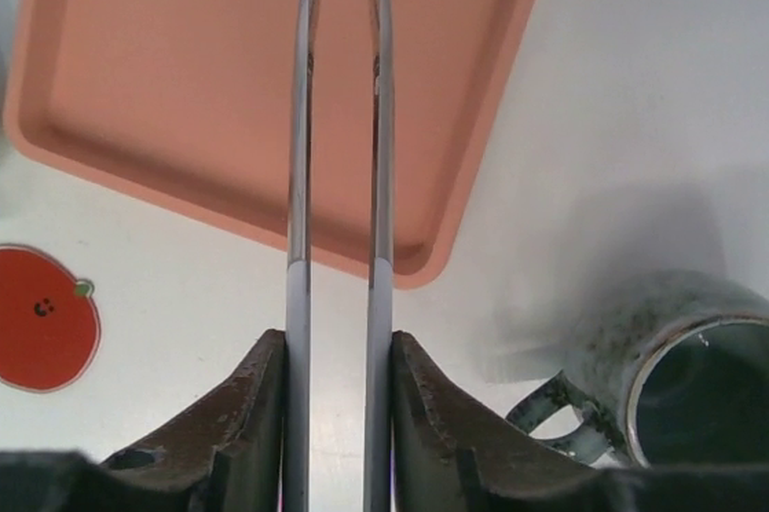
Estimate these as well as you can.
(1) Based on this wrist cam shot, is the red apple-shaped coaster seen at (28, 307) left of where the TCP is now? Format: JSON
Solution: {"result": true}
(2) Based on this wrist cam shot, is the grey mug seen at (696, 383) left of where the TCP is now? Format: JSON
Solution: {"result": false}
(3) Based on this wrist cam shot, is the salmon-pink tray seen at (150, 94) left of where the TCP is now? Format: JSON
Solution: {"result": true}
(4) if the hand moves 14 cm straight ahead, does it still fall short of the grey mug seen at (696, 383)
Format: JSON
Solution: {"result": false}
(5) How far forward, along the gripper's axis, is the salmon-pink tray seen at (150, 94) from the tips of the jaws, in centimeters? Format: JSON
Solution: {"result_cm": 17.9}
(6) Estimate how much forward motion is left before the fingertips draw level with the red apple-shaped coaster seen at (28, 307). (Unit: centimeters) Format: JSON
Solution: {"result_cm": 11.8}
